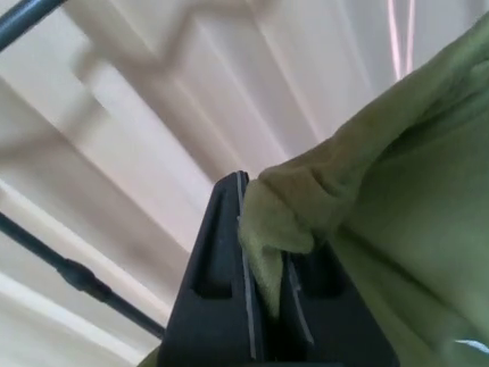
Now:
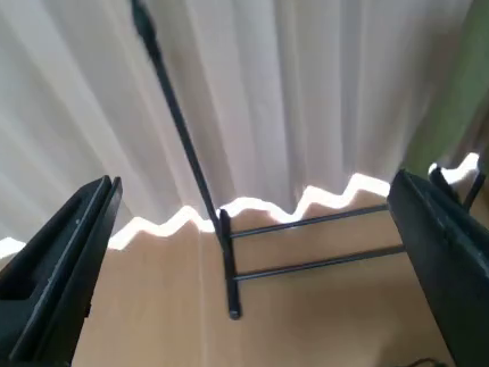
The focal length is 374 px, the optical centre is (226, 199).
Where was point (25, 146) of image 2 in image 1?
out of view
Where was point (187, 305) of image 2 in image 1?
out of view
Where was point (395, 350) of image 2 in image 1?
out of view
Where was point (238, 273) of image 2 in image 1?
out of view
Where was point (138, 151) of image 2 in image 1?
[138, 343]
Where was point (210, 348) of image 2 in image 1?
out of view
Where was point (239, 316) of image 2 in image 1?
out of view
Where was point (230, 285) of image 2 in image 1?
out of view
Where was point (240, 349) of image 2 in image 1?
out of view
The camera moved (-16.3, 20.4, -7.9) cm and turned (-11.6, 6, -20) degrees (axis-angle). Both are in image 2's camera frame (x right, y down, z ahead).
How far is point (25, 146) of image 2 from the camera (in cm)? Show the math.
Same point in image 1: out of view, so can't triangulate
Estimated depth ~ 103.9 cm
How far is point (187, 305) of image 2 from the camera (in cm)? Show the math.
Same point in image 1: out of view, so can't triangulate
Estimated depth ~ 119.5 cm
